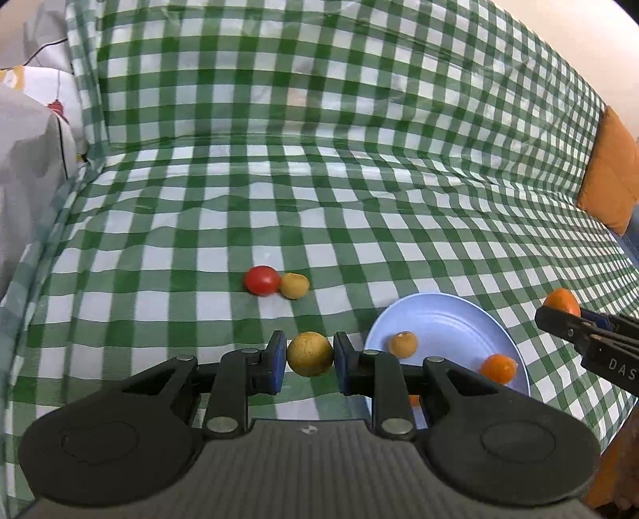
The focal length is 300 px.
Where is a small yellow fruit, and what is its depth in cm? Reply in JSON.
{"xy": [310, 353], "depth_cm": 13.0}
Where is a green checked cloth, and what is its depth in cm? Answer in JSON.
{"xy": [200, 224], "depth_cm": 32.9}
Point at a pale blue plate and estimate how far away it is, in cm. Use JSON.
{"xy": [443, 319], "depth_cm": 30.3}
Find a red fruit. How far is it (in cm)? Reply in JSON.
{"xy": [262, 280], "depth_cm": 28.5}
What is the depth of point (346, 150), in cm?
50.8
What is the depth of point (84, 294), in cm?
23.2
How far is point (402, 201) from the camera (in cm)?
44.1
